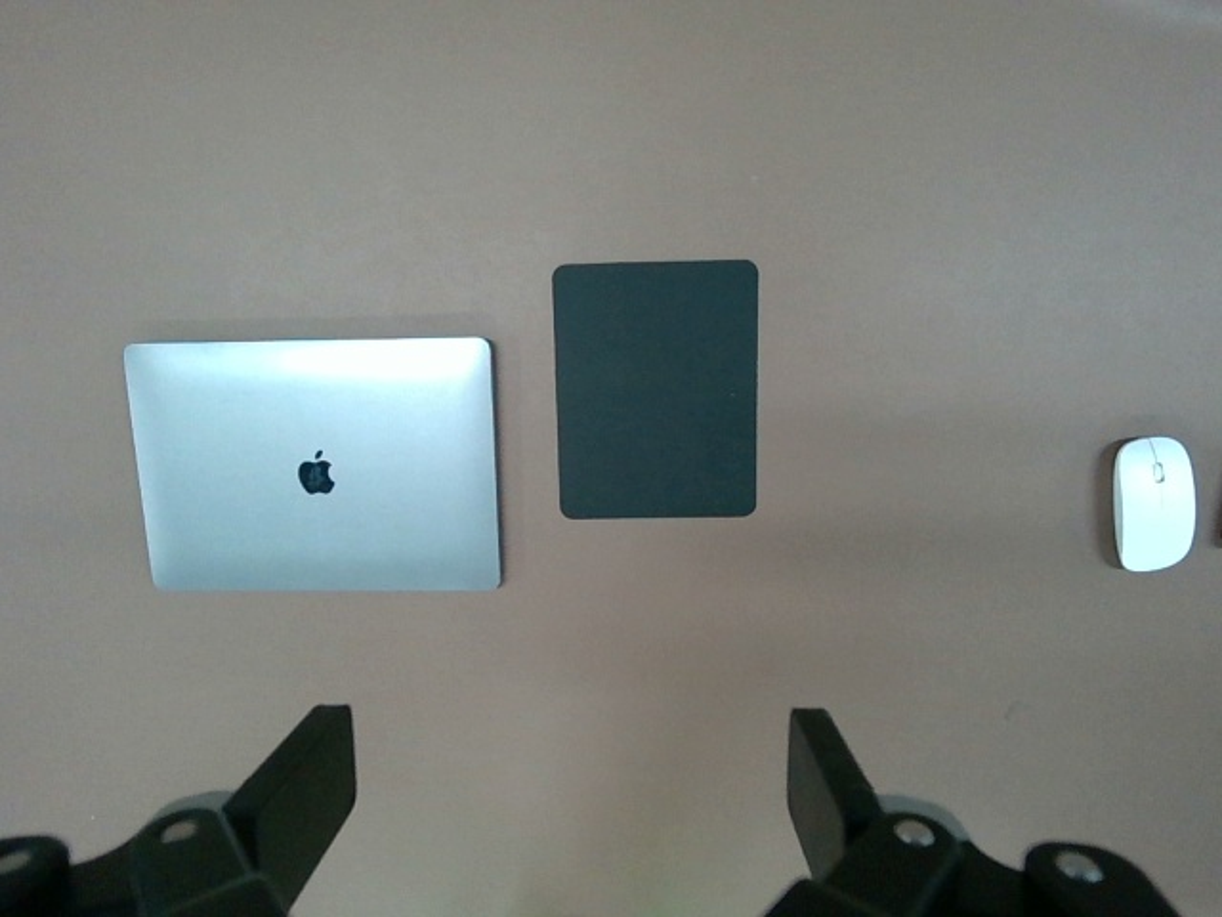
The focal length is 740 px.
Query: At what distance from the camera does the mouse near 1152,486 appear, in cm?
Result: 58.5 cm.
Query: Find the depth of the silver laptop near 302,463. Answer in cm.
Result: 61.5 cm.
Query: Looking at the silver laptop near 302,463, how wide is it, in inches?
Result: 8.3 in.
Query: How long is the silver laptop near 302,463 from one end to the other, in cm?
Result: 30.5 cm.
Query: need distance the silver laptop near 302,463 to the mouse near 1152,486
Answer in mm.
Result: 690 mm.
